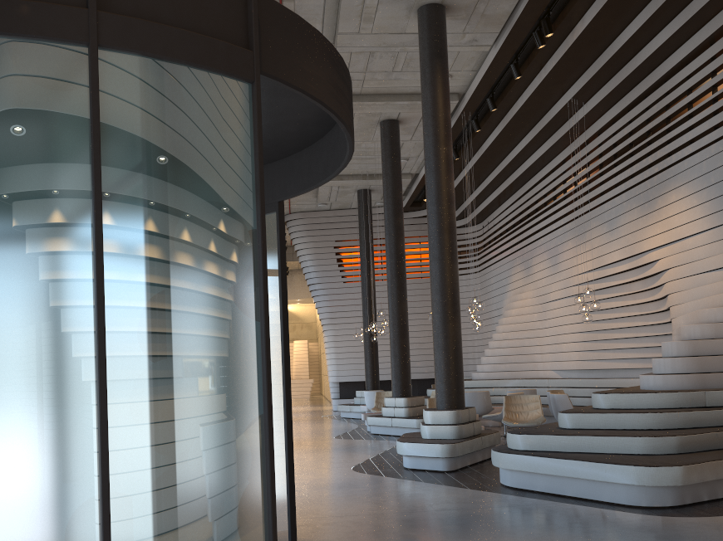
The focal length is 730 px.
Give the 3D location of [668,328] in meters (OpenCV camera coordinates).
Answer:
(4.87, 0.93, 11.65)

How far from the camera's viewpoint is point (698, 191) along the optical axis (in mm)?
9847

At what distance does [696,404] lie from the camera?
7370 millimetres

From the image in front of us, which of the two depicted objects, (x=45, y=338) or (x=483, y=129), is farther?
(x=483, y=129)

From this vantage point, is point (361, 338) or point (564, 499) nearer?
point (564, 499)

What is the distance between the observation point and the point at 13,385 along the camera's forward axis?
2.25 metres

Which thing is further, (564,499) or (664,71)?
(664,71)

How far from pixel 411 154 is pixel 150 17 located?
14.7 meters

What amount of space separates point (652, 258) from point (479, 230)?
430 inches

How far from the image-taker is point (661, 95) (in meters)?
10.9

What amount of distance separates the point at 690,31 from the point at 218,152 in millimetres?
8832

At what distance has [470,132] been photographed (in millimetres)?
15533

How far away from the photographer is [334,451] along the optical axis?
36.8 ft

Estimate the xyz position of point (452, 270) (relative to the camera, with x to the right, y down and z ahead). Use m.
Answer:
(1.17, 0.00, 9.47)

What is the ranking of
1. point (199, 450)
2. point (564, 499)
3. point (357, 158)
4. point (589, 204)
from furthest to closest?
point (357, 158)
point (589, 204)
point (564, 499)
point (199, 450)

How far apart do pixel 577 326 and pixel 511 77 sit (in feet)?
15.9

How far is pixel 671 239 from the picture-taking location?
1049 cm

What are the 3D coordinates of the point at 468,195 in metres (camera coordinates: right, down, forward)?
(2.84, -1.98, 19.78)

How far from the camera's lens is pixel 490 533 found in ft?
17.5

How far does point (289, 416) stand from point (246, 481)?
7.57ft

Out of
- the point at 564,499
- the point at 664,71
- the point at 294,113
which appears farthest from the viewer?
the point at 664,71

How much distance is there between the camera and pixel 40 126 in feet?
7.87

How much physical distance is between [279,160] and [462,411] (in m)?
5.10
